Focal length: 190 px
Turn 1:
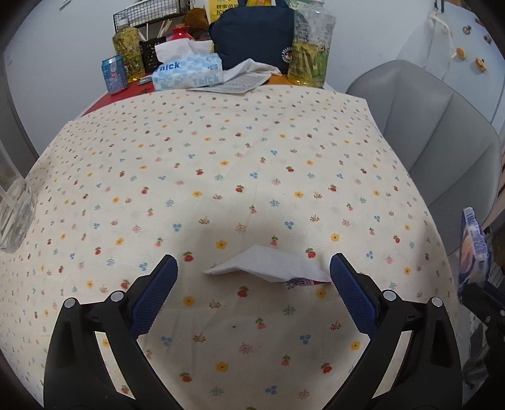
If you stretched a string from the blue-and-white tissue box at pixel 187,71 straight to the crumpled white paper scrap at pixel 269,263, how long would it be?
353 mm
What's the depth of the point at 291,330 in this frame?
102 mm
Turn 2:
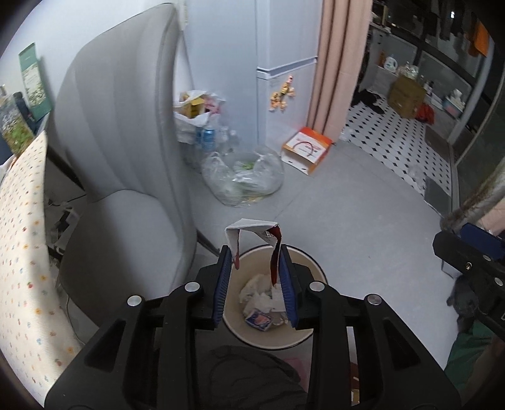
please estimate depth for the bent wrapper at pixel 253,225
117 mm
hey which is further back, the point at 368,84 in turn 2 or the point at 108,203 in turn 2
the point at 368,84 in turn 2
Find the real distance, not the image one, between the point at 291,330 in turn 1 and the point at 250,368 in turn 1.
36 mm
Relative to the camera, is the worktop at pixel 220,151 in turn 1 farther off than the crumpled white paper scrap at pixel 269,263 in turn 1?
yes
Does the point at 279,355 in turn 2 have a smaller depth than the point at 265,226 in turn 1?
no
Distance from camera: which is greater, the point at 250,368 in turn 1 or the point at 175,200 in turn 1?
the point at 175,200 in turn 1
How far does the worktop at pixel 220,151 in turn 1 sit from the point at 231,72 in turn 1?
278 mm
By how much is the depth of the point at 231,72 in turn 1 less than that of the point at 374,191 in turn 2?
650 mm
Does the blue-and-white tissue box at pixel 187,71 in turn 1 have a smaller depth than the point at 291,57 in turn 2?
yes
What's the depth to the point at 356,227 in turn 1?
149 mm
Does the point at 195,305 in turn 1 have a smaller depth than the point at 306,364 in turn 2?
yes
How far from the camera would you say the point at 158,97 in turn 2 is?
196 mm
